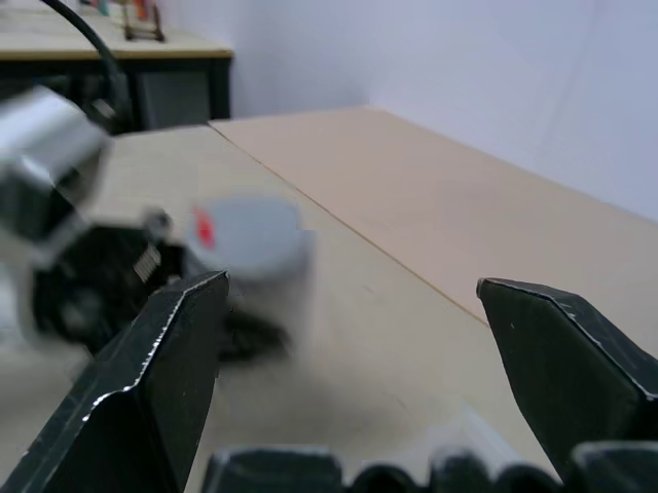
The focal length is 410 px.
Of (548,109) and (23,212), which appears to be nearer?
(23,212)

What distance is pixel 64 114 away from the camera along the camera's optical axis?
0.512 ft

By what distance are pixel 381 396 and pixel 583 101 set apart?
58.2 cm

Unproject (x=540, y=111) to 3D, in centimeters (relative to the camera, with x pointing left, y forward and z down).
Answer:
(-35.5, 65.3, -21.9)

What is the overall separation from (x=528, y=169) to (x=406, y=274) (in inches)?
16.65

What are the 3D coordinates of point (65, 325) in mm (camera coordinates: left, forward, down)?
(113, 178, 35)

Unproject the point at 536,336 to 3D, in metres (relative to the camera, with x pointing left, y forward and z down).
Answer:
(-0.042, 0.079, 0.018)

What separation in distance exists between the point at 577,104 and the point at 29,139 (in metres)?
0.70

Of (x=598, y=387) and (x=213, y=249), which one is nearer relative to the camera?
(x=598, y=387)

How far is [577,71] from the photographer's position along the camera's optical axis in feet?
1.97

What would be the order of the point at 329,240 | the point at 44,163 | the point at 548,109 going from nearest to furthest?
1. the point at 44,163
2. the point at 329,240
3. the point at 548,109

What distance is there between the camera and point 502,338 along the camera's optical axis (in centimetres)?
9.2

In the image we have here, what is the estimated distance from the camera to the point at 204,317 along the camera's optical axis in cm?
8.1

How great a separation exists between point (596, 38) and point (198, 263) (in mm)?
667

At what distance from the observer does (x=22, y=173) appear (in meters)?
0.14

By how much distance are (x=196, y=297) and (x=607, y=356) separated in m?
0.07

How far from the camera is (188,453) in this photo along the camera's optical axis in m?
0.07

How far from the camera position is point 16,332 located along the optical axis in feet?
0.58

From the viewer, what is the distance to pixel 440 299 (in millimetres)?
377

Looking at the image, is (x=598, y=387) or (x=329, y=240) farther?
(x=329, y=240)

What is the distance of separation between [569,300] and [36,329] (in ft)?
0.65

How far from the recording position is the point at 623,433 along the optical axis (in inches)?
2.34

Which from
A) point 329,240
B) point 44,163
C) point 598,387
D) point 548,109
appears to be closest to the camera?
point 598,387
